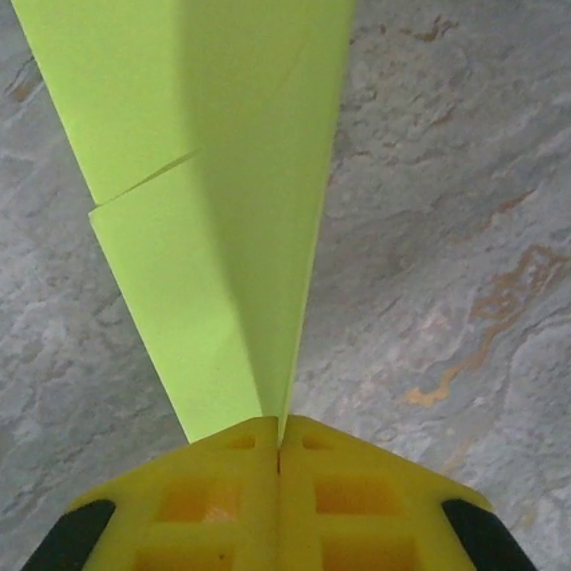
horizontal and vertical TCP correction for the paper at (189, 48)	left 19mm, up 63mm
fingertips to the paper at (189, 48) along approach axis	49mm
